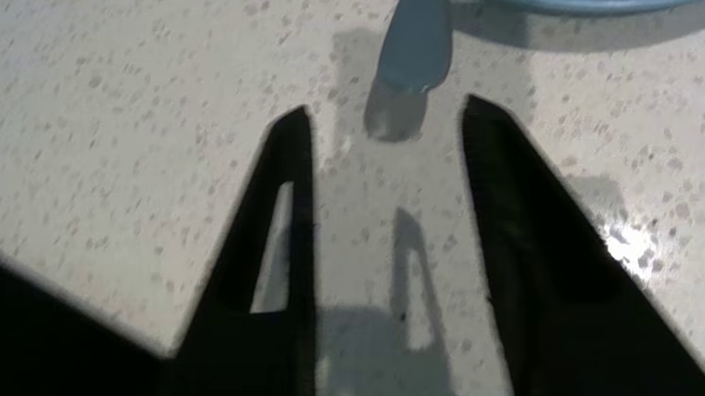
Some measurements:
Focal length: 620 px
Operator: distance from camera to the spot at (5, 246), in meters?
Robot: The spot at (5, 246) sits about 0.232 meters away.
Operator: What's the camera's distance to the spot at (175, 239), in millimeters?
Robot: 218 millimeters from the camera.
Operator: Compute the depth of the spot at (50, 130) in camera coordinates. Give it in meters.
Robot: I'd estimate 0.239 meters.
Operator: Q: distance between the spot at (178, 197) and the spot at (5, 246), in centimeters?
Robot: Roughly 7.4 centimeters in a straight line.
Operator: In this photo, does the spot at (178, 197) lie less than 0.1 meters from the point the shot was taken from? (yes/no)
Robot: No.
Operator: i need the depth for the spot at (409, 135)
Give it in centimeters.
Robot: 20.8 centimeters or so.
